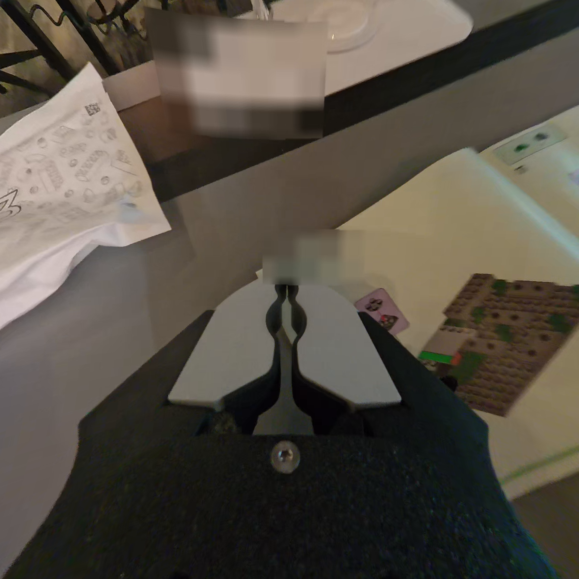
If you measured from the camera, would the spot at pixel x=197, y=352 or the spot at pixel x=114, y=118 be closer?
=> the spot at pixel x=197, y=352
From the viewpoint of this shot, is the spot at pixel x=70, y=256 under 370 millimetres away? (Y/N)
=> Y
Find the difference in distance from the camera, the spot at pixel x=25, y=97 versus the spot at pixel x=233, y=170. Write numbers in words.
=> one thousand two hundred thirty-two millimetres
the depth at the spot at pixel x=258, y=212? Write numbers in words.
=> one hundred ninety-eight millimetres
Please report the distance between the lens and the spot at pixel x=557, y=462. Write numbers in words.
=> one hundred twenty-one millimetres
